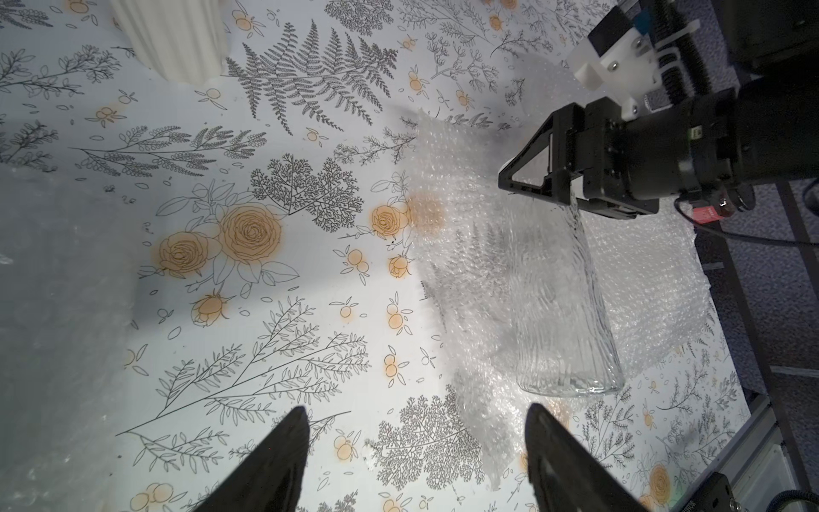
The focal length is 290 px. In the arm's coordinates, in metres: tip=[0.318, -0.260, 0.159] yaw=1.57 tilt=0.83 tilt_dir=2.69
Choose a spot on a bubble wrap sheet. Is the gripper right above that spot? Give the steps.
Bubble wrap sheet: at (652, 281)
Where the gripper would land: (335, 371)
Error right in the picture ≈ 0.382 m
Error up in the picture ≈ 0.084 m
Picture right, in the arm's axes = (cos(yaw), sin(yaw)) = (cos(1.57), sin(1.57)) = (0.001, 1.000)
Picture up, in the arm's axes = (-sin(yaw), cos(yaw)) = (-1.000, 0.001)
Move = error right · picture right + error up · picture up = 0.382 · (0.001, 1.000) + 0.084 · (-1.000, 0.001) = (-0.084, 0.382) m
Goal = tip + move = (0.318, -0.260) + (-0.084, 0.382) = (0.234, 0.122) m
Length of the move = √((-0.084)² + 0.382²) = 0.391 m
Lined up (within 0.02 m)? 0.391 ≥ 0.02, so no
